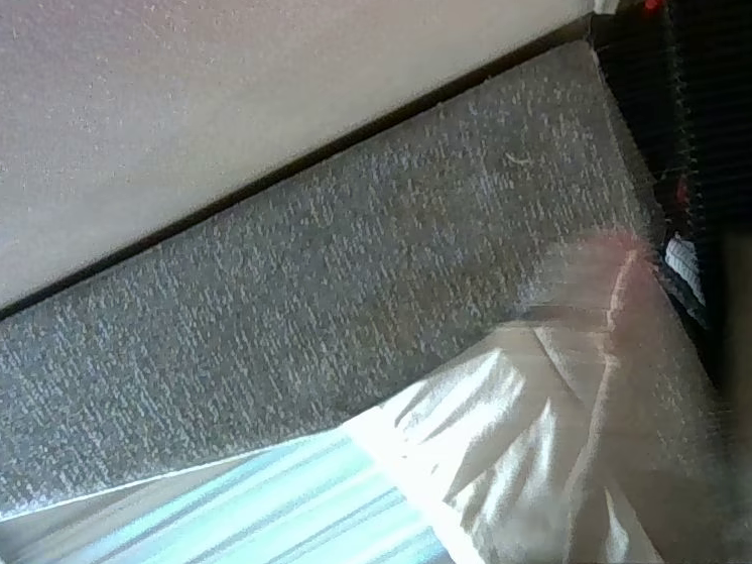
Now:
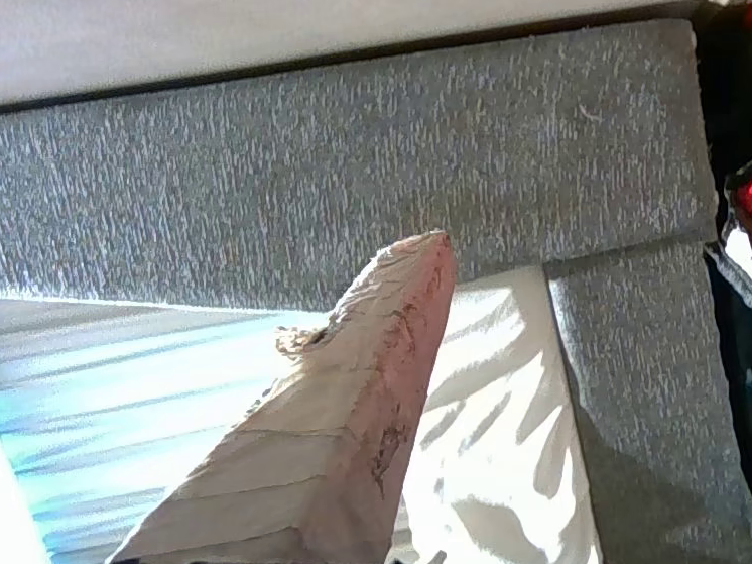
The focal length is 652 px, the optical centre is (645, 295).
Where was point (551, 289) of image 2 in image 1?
[539, 335]
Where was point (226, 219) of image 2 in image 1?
[204, 372]
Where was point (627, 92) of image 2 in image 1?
[547, 127]
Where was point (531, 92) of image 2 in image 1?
[456, 156]
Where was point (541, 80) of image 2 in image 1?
[462, 142]
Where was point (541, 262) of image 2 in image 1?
[520, 314]
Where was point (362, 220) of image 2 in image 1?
[335, 331]
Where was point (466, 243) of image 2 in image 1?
[441, 321]
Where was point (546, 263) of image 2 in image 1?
[525, 314]
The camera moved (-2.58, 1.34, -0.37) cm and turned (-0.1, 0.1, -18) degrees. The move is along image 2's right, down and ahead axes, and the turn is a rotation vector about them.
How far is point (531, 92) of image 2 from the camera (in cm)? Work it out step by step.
Same point in image 1: (456, 156)
Lens distortion: small
Corrected for the turn = (456, 156) rotated by (0.1, -0.1, 18) degrees = (507, 103)
Shift in x = 507 - 531 = -24 px
Pixels from centre = 507 - 645 = -138 px
Depth = (focal length * move right - pixels from centre * move ahead) / shift = (652 * (-2.58) - (-138) * (-0.37)) / (-24) = (-1682.16 - 51.06) / (-24) = -1733.22 / (-24) = 72.2 cm
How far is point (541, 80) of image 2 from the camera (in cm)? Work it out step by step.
Same point in image 1: (462, 142)
Lens distortion: small
Corrected for the turn = (462, 142) rotated by (0.1, -0.1, 18) degrees = (517, 91)
Shift in x = 517 - 541 = -24 px
Pixels from centre = 517 - 645 = -128 px
Depth = (focal length * move right - pixels from centre * move ahead) / shift = (652 * (-2.58) - (-128) * (-0.37)) / (-24) = (-1682.16 - 47.36) / (-24) = -1729.52 / (-24) = 72.1 cm
